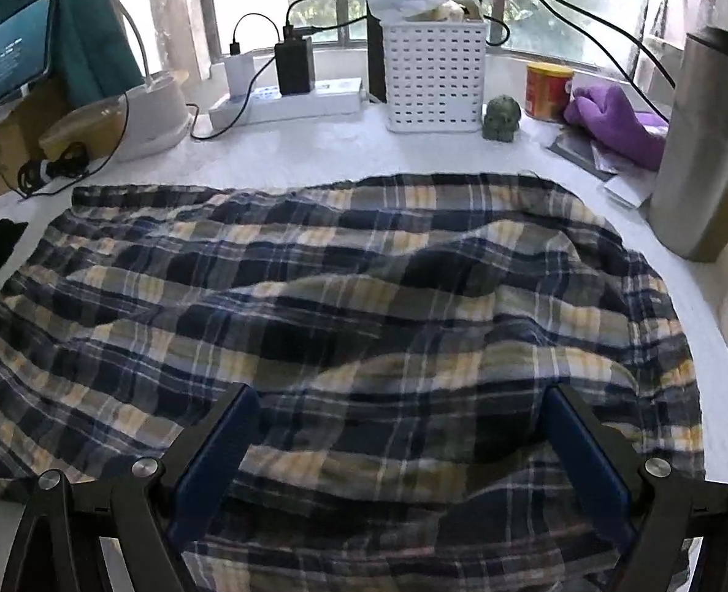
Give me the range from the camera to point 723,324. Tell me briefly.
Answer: About 6.1 in from the camera.
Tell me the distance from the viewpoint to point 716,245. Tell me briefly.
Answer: About 7.1 in from the camera.
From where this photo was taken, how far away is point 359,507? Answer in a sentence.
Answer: That's 4.3 in.
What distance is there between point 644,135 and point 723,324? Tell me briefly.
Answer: Straight line: 7.0 in.
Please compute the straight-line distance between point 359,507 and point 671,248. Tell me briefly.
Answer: Looks like 10.3 in.
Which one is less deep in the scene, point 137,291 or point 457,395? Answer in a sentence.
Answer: Point 457,395 is closest.
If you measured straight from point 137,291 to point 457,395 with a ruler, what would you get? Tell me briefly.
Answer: roughly 7.7 in
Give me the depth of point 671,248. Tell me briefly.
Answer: Maybe 8.0 in.
